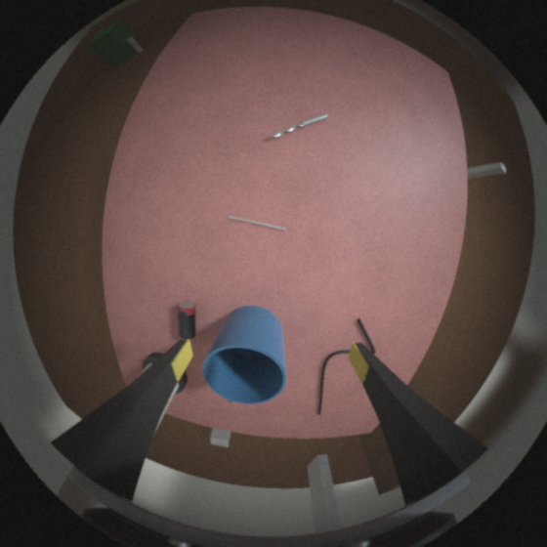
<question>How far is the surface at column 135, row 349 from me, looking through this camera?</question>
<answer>283 mm</answer>
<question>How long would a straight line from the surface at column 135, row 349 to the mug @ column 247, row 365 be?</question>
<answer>229 mm</answer>
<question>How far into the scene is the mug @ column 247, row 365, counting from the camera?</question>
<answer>253 mm</answer>
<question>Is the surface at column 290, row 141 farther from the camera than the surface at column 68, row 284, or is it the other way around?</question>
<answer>the surface at column 68, row 284</answer>
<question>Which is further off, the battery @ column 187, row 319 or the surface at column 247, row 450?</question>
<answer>the surface at column 247, row 450</answer>
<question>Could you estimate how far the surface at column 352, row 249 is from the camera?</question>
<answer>241 mm</answer>
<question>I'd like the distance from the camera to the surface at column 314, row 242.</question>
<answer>240 mm</answer>
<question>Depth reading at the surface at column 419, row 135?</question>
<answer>195 mm</answer>
